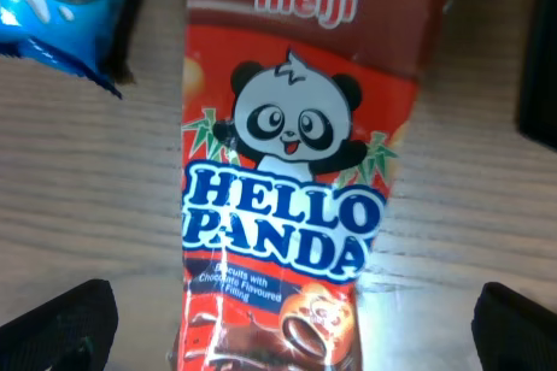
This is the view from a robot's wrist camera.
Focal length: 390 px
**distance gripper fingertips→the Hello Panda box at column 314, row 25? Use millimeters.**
The Hello Panda box at column 314, row 25 sits 66 mm from the gripper's fingertips.

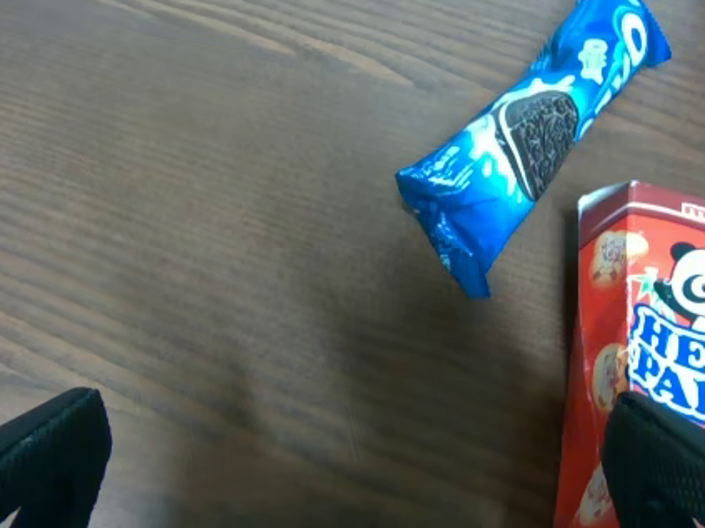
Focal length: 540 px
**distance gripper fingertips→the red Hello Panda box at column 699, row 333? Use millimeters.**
The red Hello Panda box at column 699, row 333 sits 119 mm from the gripper's fingertips.

